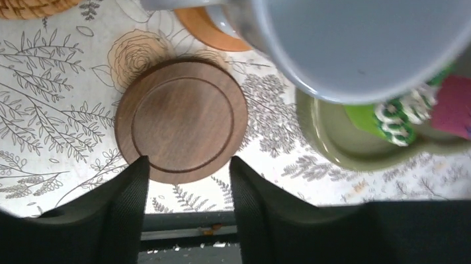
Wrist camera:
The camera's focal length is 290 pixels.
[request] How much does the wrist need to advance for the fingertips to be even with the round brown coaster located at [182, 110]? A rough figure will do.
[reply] Roughly 4 cm ahead of the tips.
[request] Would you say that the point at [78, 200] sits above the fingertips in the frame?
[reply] No.
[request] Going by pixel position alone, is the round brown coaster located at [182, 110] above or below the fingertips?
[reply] The round brown coaster located at [182, 110] appears above the fingertips in the 2D image.
